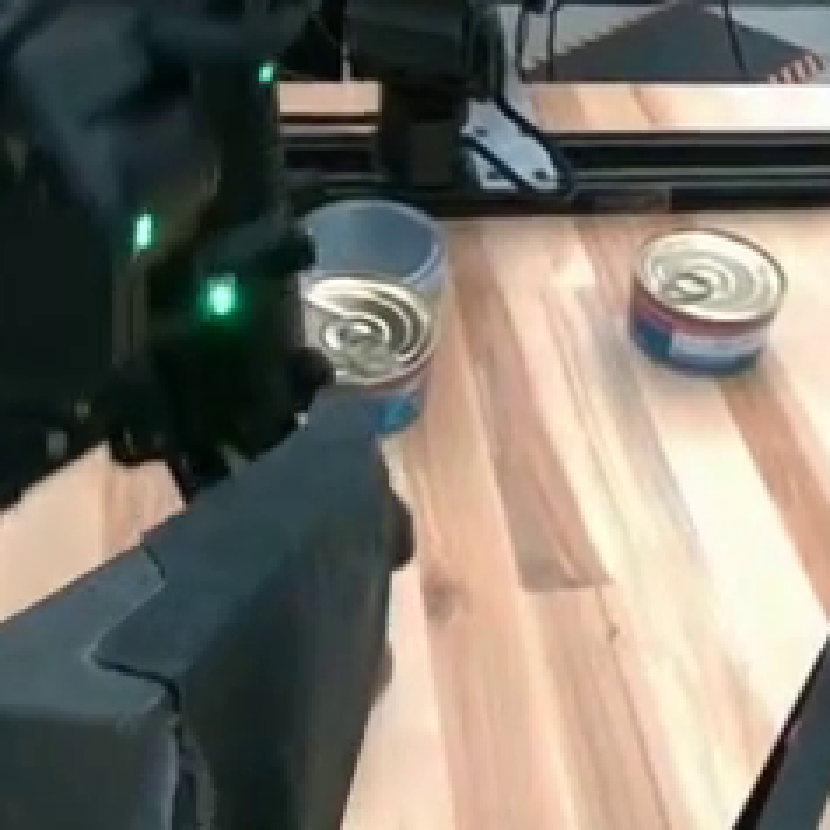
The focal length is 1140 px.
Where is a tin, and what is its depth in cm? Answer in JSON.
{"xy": [709, 278], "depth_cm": 63.0}
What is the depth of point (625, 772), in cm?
43.3
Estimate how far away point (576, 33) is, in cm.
305.7
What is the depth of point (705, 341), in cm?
61.0
